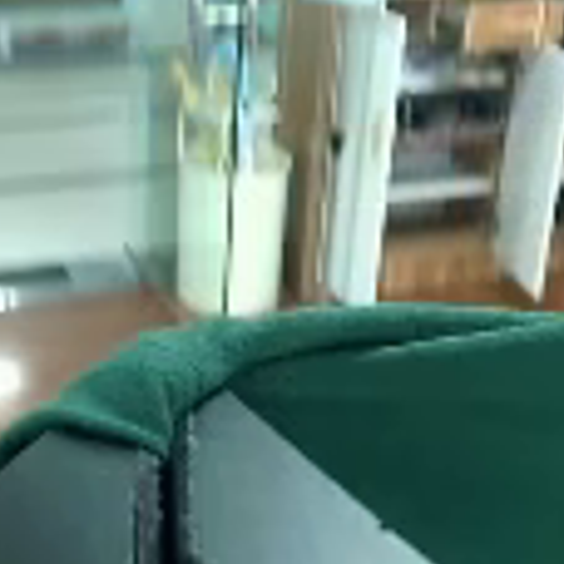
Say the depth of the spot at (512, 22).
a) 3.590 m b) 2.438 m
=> b)
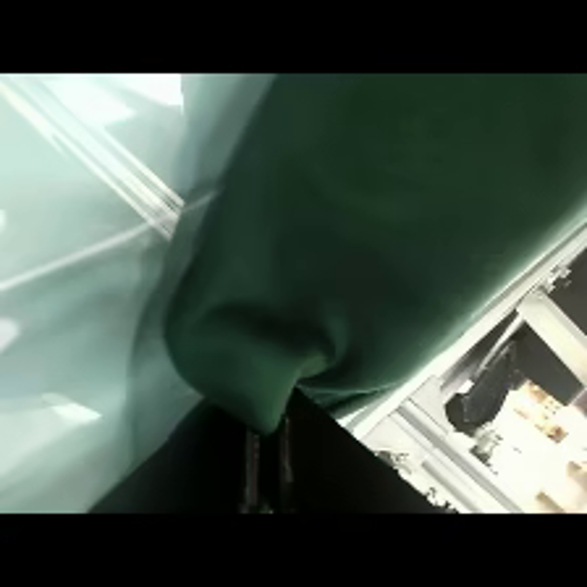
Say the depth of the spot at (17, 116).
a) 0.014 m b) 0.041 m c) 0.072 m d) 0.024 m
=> c)
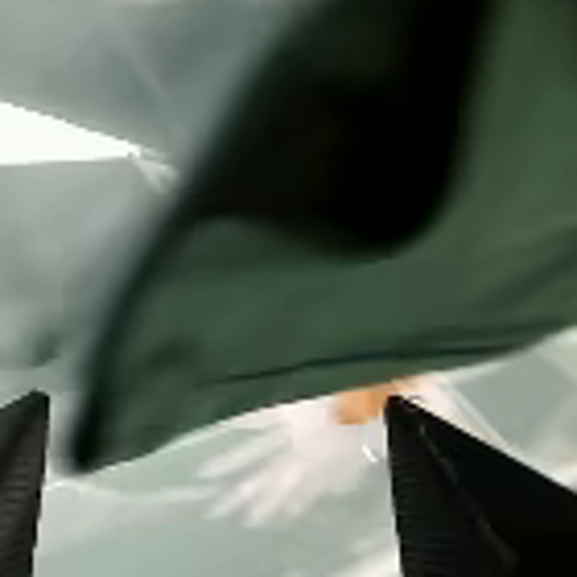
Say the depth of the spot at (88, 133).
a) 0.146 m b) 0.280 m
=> a)
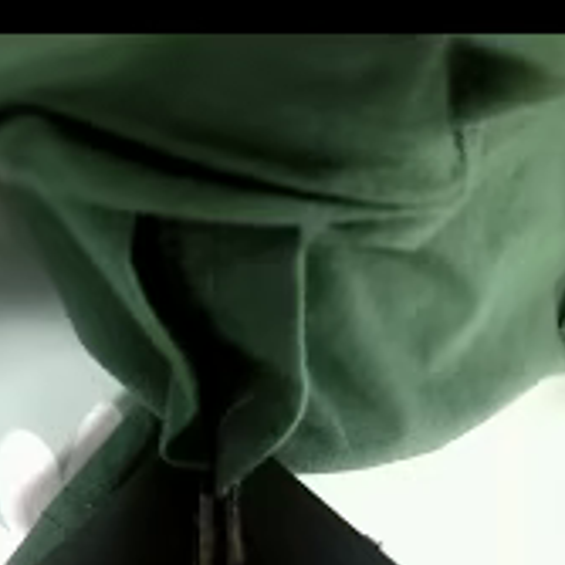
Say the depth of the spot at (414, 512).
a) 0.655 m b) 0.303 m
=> b)
